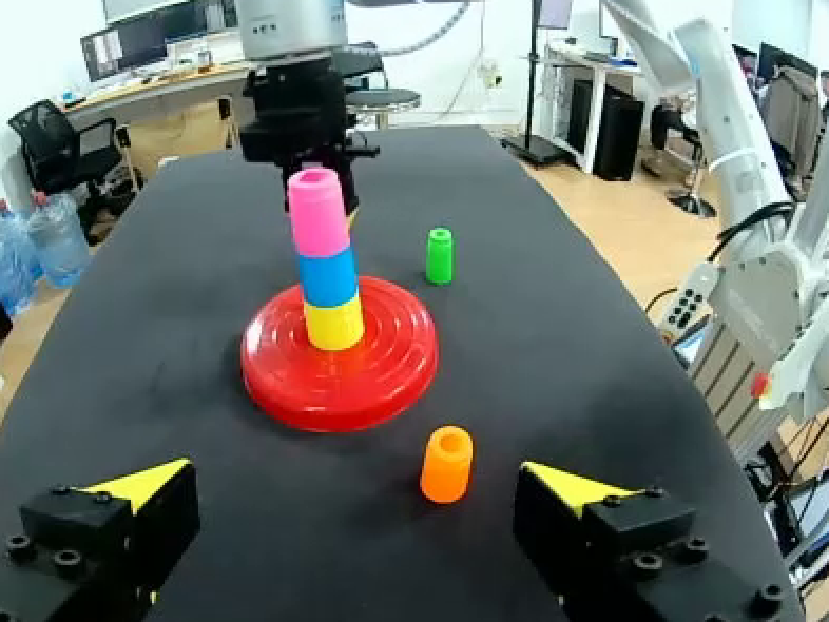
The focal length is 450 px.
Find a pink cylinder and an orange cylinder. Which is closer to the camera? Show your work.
Pink cylinder: at (321, 235), depth ≈ 30.5 cm
Orange cylinder: at (448, 460), depth ≈ 25.0 cm
Compare the depths: 25.0 < 30.5
Closer: orange cylinder
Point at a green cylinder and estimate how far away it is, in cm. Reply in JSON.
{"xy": [439, 239], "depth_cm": 44.1}
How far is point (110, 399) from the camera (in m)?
0.37
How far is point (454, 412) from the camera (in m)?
0.34
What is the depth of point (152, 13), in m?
2.53
